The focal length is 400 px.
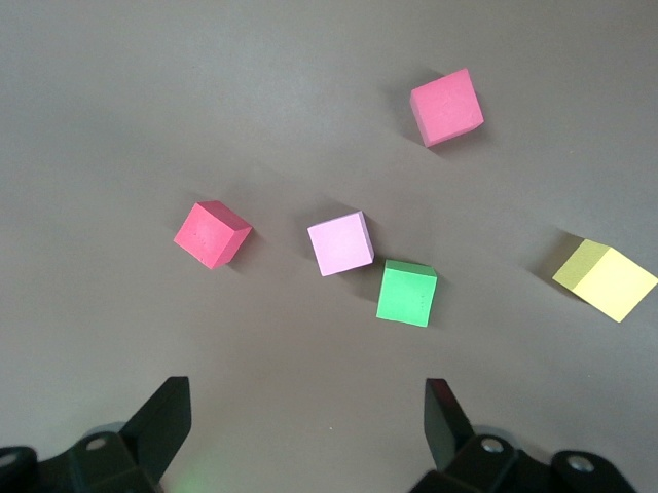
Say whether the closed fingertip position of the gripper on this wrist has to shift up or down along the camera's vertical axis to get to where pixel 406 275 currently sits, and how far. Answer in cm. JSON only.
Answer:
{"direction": "up", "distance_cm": 3.4}

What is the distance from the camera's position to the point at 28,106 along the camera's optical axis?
0.566 meters

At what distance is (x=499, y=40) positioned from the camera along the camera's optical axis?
0.457m

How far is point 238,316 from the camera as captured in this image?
1.865ft

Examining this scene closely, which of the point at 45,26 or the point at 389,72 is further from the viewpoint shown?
the point at 45,26

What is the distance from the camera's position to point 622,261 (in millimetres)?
418

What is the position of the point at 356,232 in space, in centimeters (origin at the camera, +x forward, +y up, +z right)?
(46.0, 2.1, 2.8)

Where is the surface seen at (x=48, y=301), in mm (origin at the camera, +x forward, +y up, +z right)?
(616, -79, -442)

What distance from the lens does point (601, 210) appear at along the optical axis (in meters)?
0.469

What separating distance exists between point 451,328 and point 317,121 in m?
0.319

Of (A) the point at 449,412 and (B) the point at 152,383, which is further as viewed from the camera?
(B) the point at 152,383

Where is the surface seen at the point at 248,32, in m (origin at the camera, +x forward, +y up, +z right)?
(0.501, 0.277, -0.106)

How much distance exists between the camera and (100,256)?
0.588 metres

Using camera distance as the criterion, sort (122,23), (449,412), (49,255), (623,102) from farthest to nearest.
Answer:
(49,255) > (122,23) > (623,102) > (449,412)

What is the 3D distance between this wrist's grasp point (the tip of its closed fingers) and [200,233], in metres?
0.371

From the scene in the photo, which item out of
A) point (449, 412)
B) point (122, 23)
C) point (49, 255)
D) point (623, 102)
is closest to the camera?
point (449, 412)

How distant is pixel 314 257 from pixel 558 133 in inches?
13.10

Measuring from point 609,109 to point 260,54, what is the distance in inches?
16.51

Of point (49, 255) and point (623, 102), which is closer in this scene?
point (623, 102)

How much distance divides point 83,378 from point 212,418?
0.221 metres

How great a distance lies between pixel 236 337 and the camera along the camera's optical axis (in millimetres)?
574

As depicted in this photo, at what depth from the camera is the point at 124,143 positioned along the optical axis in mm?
552

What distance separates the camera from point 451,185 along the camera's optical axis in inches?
19.38

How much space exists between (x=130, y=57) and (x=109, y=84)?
4.8 centimetres

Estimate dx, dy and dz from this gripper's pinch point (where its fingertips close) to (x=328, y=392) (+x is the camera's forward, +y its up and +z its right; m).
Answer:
(0.401, -0.140, 0.005)

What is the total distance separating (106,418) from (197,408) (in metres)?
0.165

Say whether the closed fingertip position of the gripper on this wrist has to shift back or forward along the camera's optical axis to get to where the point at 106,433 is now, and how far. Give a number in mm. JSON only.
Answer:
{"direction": "back", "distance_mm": 53}
